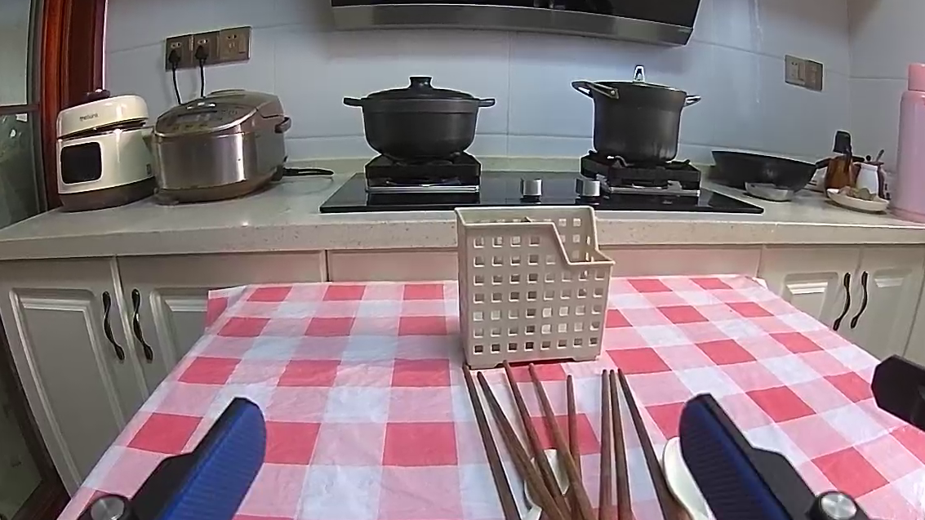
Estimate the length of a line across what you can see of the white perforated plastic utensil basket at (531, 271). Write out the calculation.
Physical size ≈ 14.6 cm
Opposite edges: (459, 289), (608, 283)
Apparent size = √((608 − 459)² + (289 − 283)²) = 149 px
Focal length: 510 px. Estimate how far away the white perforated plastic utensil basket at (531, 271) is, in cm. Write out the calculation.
Distance from the camera = focal length × physical size ÷ apparent size = 510 × 14.6 ÷ 149 = 50.0 cm
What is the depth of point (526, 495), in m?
0.308
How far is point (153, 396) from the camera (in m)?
0.411
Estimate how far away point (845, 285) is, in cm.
85.3
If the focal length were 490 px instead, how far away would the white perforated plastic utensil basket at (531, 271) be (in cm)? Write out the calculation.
Distance from the camera = focal length × physical size ÷ apparent size = 490 × 14.6 ÷ 149 = 48.0 cm
